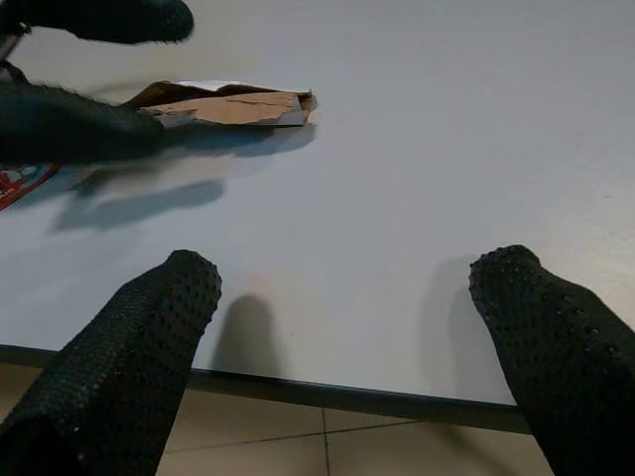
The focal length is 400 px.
Prompt: How much more depth does the scrap at (233, 104) have than pixel (420, 240)?
Response: The front-to-back separation from pixel (420, 240) back to the scrap at (233, 104) is 5.2 cm.

Prompt: What's the camera depth reading for pixel (212, 305)?
Response: The camera's distance to pixel (212, 305) comes out to 10.1 cm.

Prompt: For this image, determine the depth of pixel (297, 308).
Response: Pixel (297, 308) appears at a camera distance of 11.3 cm.

